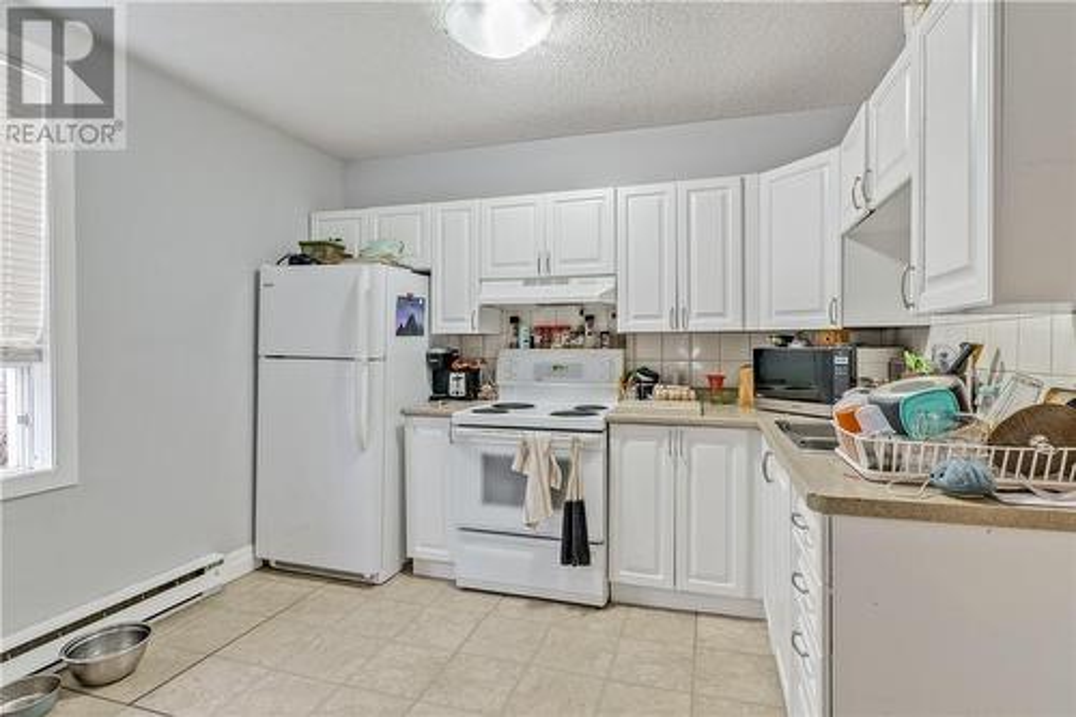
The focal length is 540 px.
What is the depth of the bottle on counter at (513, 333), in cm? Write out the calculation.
Endpoints: (514, 315), (514, 348)
Real span ~ 21.3 cm
Span in the image = 348 - 315 = 33 px
Depth = focal length * real span / span in the image = 540 * 21.3 / 33 = 348.5 cm
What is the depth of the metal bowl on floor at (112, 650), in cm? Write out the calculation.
Endpoints: (61, 660), (152, 629)
Real span ~ 36.5 cm
Span in the image = sqrt((152 - 61)**2 + (660 - 629)**2) = 96 px
Depth = focal length * real span / span in the image = 540 * 36.5 / 96 = 205.3 cm
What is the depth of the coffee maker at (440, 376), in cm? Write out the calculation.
Endpoints: (442, 347), (442, 399)
Real span ~ 32.2 cm
Span in the image = 399 - 347 = 52 px
Depth = focal length * real span / span in the image = 540 * 32.2 / 52 = 334.4 cm
